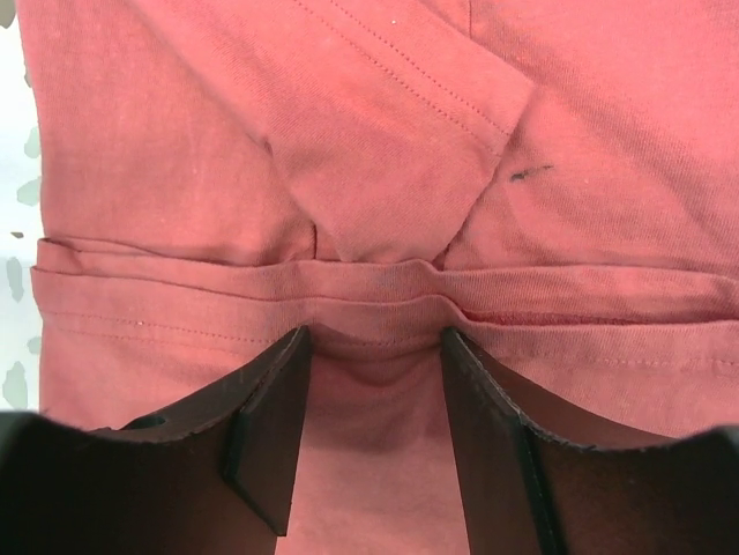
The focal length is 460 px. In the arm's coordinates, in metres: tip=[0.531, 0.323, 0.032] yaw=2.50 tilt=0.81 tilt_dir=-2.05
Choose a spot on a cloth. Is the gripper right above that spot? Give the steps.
Cloth: at (381, 172)
Spot straight below the gripper: (374, 339)
Error right in the picture ≈ 0.003 m
Error up in the picture ≈ 0.052 m
Picture right, in the arm's axes = (cos(yaw), sin(yaw)) = (cos(2.50), sin(2.50)) = (-0.801, 0.598)
Picture up, in the arm's axes = (-sin(yaw), cos(yaw)) = (-0.598, -0.801)
Move = error right · picture right + error up · picture up = 0.003 · (-0.801, 0.598) + 0.052 · (-0.598, -0.801) = (-0.033, -0.040) m
New position = tip + move = (0.531, 0.323) + (-0.033, -0.040) = (0.498, 0.283) m
Length of the move = √((-0.033)² + (-0.040)²) = 0.052 m
Lined up (within 0.02 m)? 0.052 ≥ 0.02, so no
